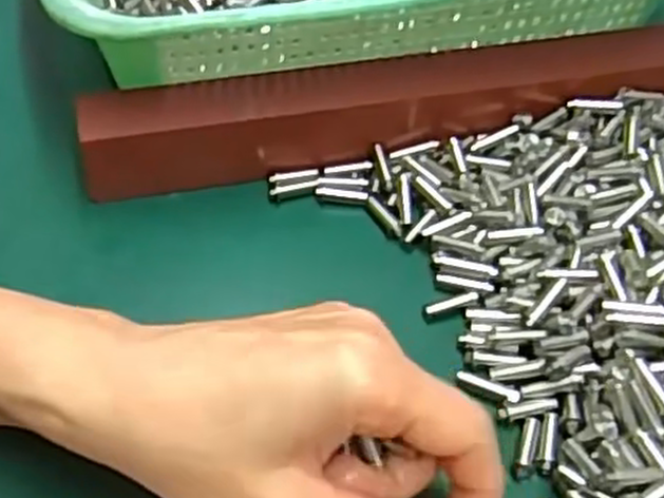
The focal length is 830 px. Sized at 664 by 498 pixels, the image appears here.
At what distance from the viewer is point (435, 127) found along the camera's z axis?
1.195 feet

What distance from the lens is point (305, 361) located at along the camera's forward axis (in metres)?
0.220

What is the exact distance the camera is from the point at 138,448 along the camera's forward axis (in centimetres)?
21.9

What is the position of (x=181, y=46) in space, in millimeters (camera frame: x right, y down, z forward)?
(-60, -79, 319)

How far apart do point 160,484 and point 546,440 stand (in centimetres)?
13.1

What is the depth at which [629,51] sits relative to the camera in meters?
0.362

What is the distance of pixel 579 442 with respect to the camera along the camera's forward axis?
27.8cm

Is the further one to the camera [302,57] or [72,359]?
[302,57]

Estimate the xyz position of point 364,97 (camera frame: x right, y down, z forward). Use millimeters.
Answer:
(12, -61, 333)

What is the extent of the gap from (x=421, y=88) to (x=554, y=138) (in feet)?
0.199

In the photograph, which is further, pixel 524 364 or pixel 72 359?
pixel 524 364

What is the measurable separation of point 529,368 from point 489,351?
15mm

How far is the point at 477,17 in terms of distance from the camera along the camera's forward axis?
345 millimetres

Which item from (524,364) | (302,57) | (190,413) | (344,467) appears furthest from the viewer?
(302,57)

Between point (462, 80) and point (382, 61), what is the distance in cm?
3.4

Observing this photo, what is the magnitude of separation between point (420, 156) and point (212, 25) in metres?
0.108

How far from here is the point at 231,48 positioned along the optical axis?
324 millimetres

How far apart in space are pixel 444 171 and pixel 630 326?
0.099 metres

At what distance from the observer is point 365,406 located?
0.217 meters

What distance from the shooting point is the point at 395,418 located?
0.219 meters

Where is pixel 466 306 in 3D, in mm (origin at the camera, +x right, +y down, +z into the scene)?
(49, 21, 316)

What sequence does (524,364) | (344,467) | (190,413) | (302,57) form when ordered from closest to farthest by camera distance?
1. (190,413)
2. (344,467)
3. (524,364)
4. (302,57)

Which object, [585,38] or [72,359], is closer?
[72,359]
